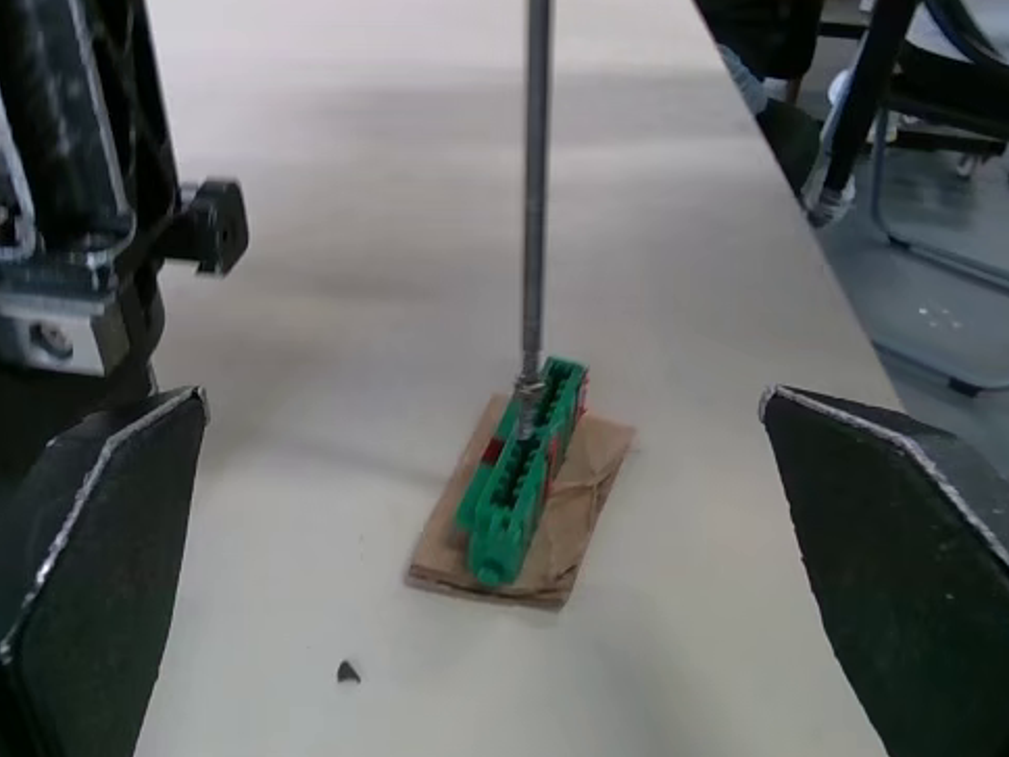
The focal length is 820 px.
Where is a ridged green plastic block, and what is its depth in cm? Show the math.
Position in the image: (499, 511)
Opposite edges: (485, 456), (551, 482)
Span in pixels = √((551 - 485)² + (482 - 456)²) = 71 px
Real span ≈ 1.2 cm
Depth = focal length × real span / span in pixels = 820 × 1.2 / 71 = 13.9 cm
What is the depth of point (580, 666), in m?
0.127
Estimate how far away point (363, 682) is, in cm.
12.5
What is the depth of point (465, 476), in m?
0.157
